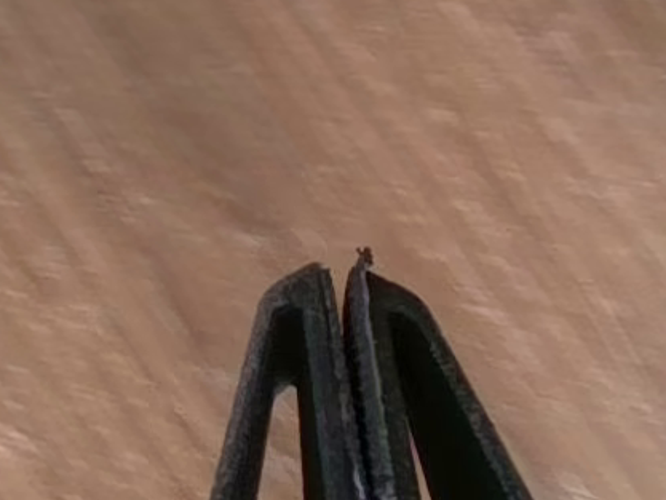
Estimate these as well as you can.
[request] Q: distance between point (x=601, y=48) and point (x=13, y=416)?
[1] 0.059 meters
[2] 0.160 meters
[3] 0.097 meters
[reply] [3]
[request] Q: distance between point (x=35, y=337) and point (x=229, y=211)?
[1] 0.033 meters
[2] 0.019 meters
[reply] [1]
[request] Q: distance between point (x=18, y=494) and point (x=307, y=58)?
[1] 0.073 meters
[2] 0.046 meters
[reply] [1]
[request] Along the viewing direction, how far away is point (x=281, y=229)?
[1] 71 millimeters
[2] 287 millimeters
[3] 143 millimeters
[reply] [3]
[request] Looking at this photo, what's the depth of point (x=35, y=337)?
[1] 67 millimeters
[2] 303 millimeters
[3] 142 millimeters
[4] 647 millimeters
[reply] [3]
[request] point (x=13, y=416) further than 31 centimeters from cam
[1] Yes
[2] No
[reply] [2]
